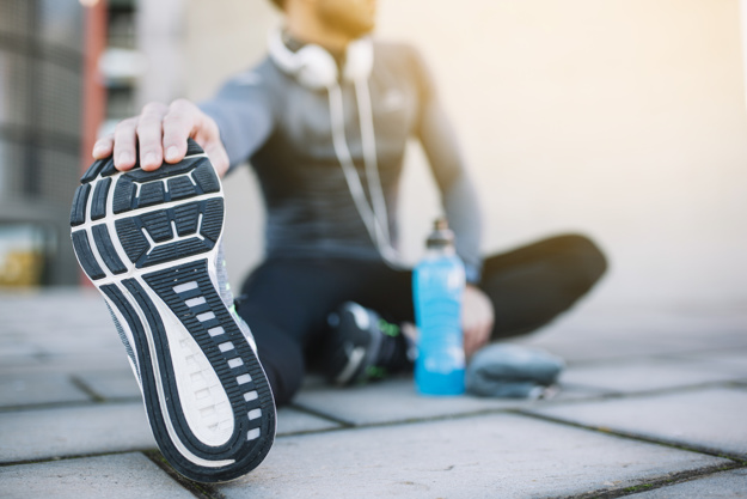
The headphone ear cup at (316, 67) is more remote from the camera than the black sneaker on ground at (176, 312) by 1.5 ft.
In this image, the depth of the water bottle at (439, 316) is roughly 4.3 ft.
The depth of pixel (318, 99) is 4.8 ft.
The Euclidean distance from the black sneaker on ground at (176, 312) to the headphone ear cup at (316, 67) measures 1.9 ft.
Given pixel (300, 25) and pixel (171, 310), the farther one from the lens is pixel (300, 25).
The camera sees pixel (371, 164) at a depth of 4.9 ft.
Pixel (371, 164) lies at a distance from pixel (171, 310) of about 2.0 ft.
